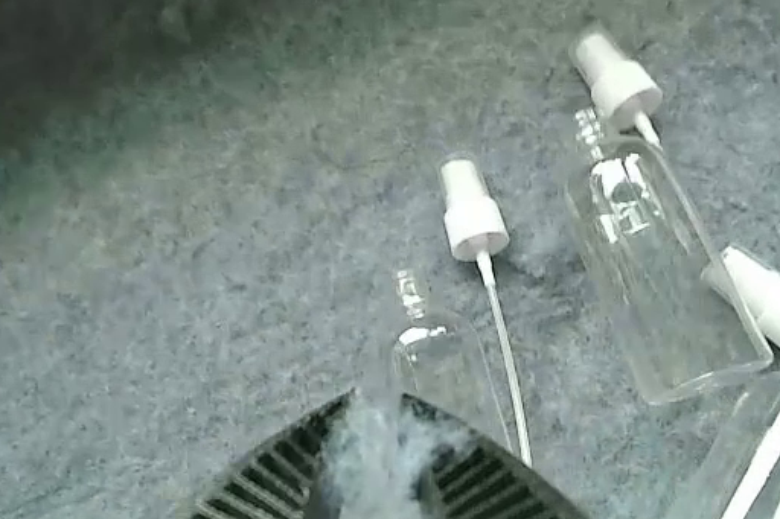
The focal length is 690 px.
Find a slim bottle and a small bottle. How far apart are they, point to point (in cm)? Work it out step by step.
Slim bottle: at (433, 361), depth ≈ 26.9 cm
Small bottle: at (687, 343), depth ≈ 25.1 cm
Gap across the image ≈ 9.2 cm
Depth gap = 26.9 − 25.1 = 1.8 cm
Total distance = √(gap across the image² + depth gap²) = √(9.2² + 1.8²) = 9.4 cm
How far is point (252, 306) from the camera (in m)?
0.292
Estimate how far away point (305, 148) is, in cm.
31.0
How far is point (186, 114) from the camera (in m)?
0.329
